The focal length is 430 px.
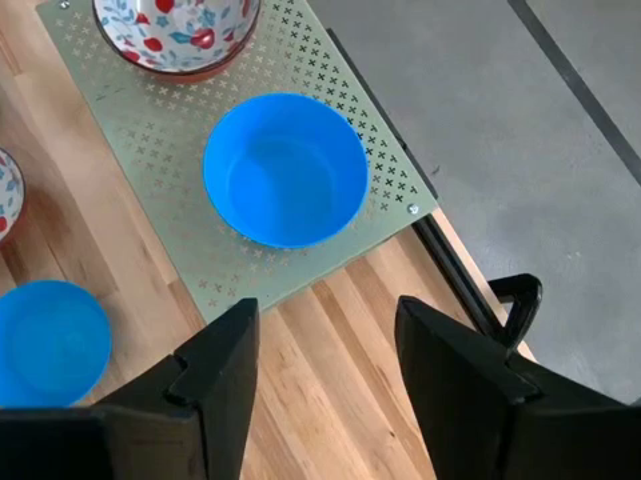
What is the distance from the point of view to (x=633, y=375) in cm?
151.1

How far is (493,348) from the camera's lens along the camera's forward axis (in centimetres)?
7.8

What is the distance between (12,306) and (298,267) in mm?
279

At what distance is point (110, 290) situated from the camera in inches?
17.19

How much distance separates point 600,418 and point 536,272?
163.7 centimetres

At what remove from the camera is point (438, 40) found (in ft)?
5.491

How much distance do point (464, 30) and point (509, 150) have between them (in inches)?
20.23

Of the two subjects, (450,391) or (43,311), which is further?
(43,311)

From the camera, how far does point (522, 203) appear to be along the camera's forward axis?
1.576 m

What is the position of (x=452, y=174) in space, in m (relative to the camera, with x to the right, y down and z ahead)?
(0.456, -0.231, 1.547)

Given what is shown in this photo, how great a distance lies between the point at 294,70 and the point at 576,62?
1.825 meters

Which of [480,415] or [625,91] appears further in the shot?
[625,91]

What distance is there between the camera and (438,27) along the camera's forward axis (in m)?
1.689

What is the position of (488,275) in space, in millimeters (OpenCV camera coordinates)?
(555, 118, 1483)

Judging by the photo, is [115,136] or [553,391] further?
[115,136]

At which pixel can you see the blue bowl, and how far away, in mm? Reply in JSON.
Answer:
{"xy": [286, 166], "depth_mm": 357}

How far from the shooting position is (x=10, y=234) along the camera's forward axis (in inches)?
15.22

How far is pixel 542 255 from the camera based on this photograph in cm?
154.4
